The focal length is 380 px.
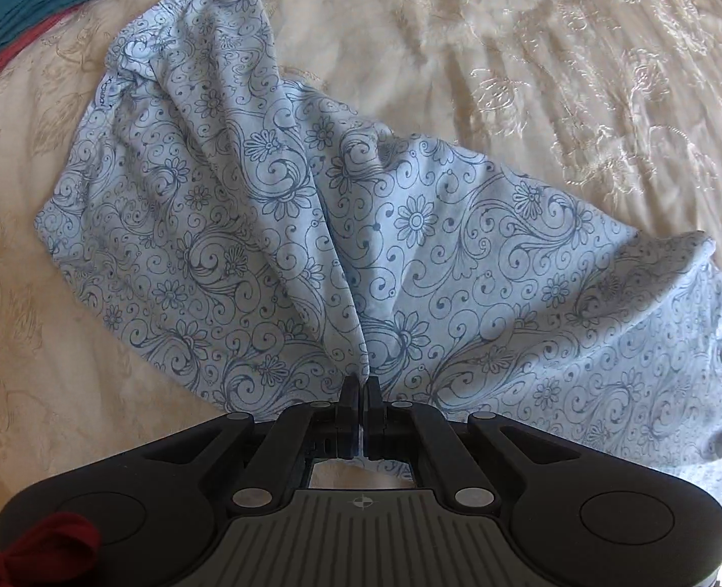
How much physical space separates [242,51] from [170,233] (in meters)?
0.11

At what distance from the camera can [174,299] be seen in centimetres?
19.0

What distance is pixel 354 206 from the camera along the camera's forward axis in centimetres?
16.9

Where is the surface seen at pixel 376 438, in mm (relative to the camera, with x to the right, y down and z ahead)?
(4, 40, 100)

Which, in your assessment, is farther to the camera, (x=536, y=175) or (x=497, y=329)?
(x=536, y=175)

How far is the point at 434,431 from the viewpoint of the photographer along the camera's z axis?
88mm

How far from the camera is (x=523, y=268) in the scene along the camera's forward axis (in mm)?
178

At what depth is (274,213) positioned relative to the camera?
0.551 feet

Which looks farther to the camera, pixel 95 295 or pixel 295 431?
pixel 95 295

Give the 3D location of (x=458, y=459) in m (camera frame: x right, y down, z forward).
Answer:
(0.021, 0.035, 0.073)

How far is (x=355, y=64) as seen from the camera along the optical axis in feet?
0.69

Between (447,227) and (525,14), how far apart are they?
8.25 inches

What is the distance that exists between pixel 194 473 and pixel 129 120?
0.23m

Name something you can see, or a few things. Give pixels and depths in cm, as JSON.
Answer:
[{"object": "pants", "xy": [318, 226], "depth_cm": 16.7}]

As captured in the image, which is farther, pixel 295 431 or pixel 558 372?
pixel 558 372

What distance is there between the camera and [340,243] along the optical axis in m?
0.17

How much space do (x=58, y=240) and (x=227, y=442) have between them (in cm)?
22.6

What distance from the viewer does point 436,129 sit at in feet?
0.67
